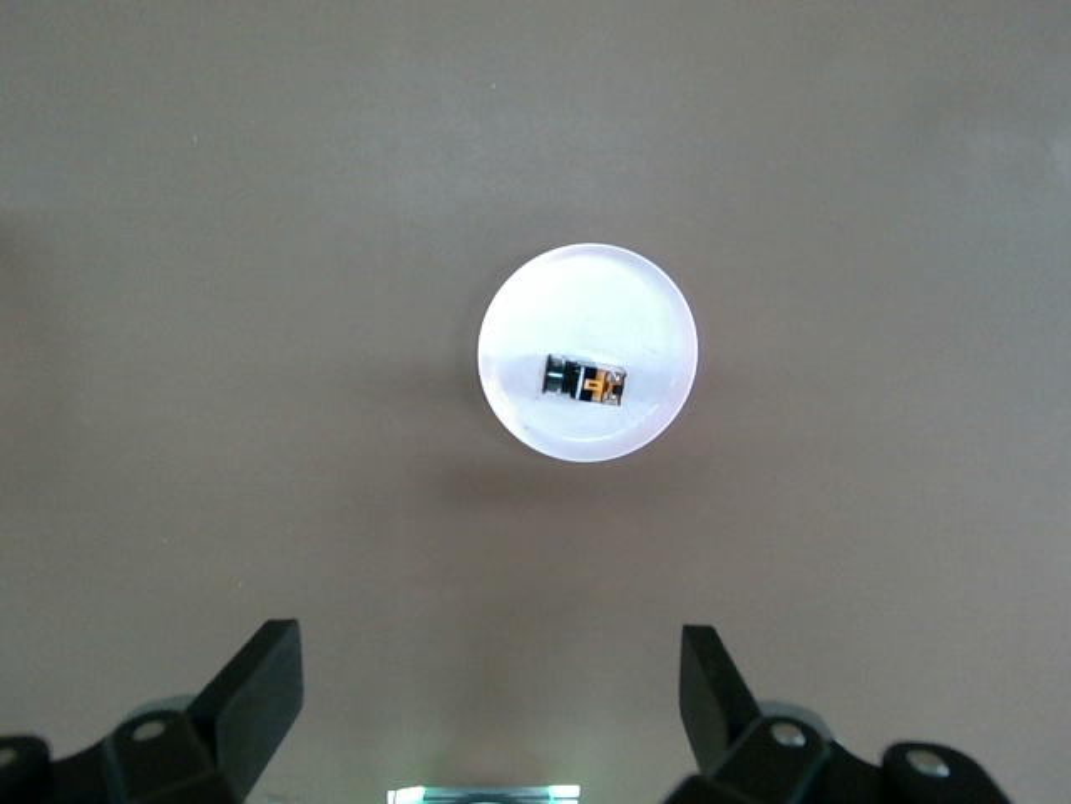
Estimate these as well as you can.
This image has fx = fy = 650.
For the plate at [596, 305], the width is 7 inches.
